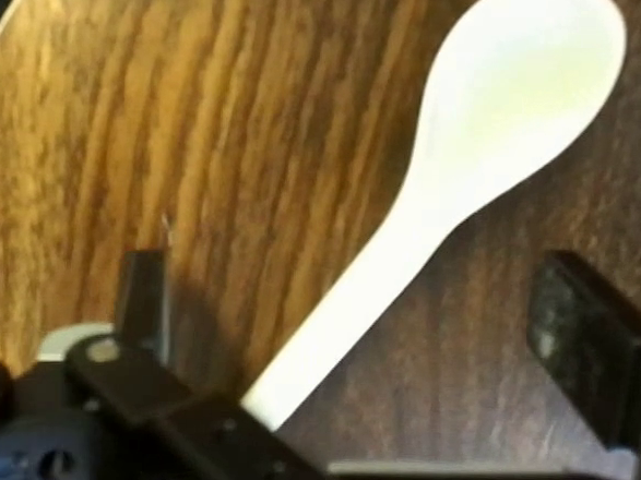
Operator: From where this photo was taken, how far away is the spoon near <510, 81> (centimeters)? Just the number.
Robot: 16.9
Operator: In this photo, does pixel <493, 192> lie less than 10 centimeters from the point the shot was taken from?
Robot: No
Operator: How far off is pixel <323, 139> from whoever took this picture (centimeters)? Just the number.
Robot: 17.1
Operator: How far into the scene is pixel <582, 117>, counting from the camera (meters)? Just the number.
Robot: 0.176
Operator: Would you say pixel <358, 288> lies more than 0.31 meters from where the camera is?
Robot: No
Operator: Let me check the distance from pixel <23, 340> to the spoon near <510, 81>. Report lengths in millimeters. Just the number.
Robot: 115
